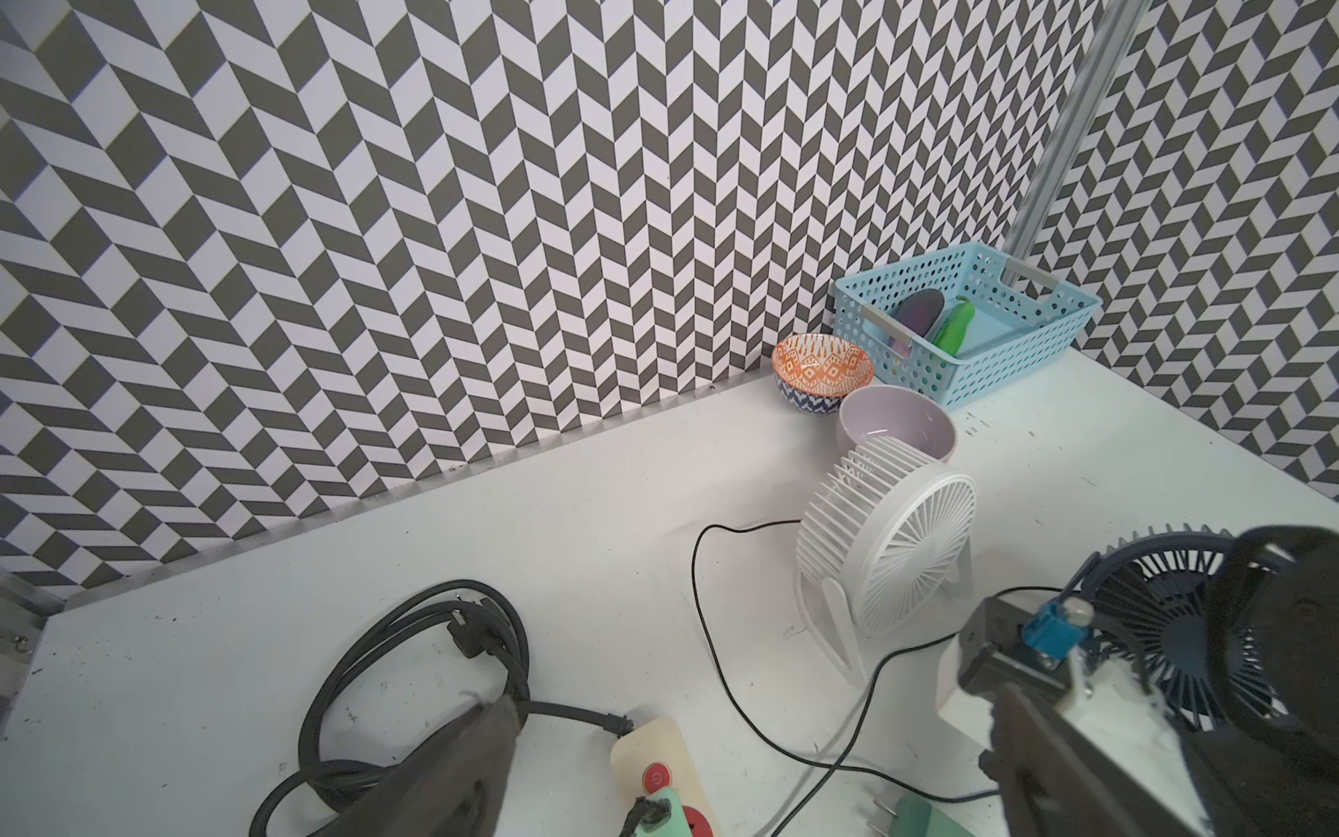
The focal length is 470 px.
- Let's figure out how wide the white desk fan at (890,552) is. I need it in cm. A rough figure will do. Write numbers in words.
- Sixteen centimetres
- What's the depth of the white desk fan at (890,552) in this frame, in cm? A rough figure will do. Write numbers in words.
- Thirty centimetres
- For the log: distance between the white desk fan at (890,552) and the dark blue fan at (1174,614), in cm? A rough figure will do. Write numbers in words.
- Nineteen centimetres
